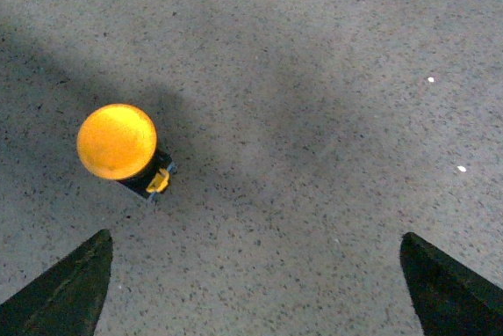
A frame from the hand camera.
Question: The yellow button at (118, 139) is on the left or the right of the end effector?
A) right
B) left
Answer: B) left

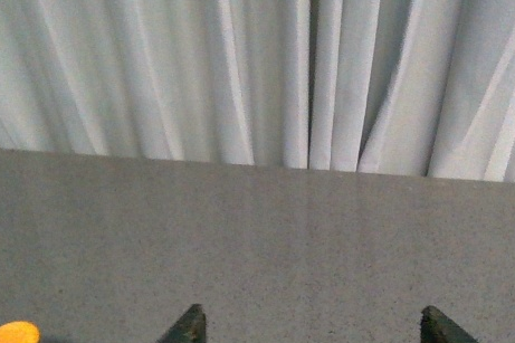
Question: The yellow button at (10, 342) is on the left or the right of the end effector?
A) right
B) left
Answer: B) left

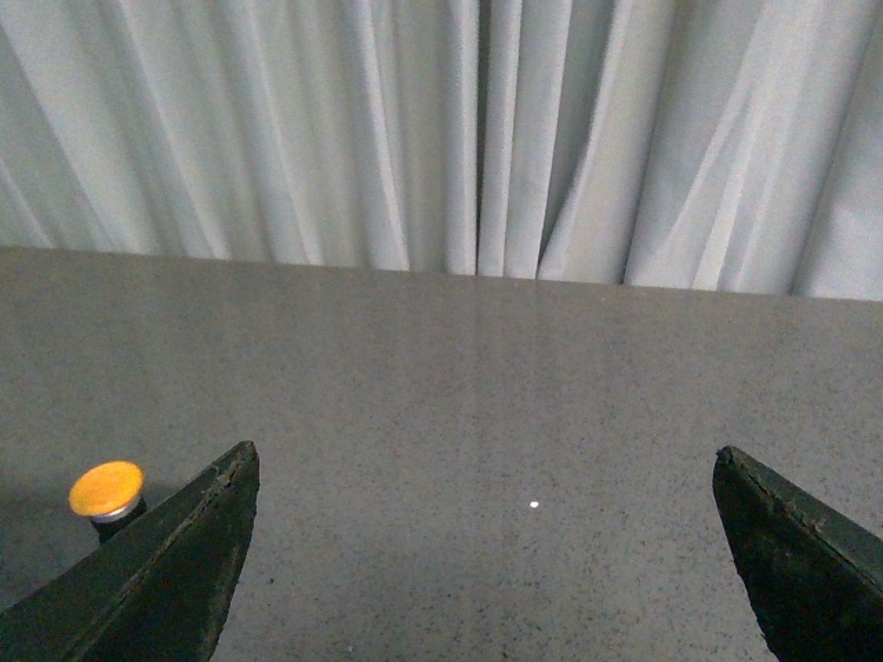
Question: The yellow button at (108, 486) is on the left or the right of the end effector?
A) right
B) left
Answer: B) left

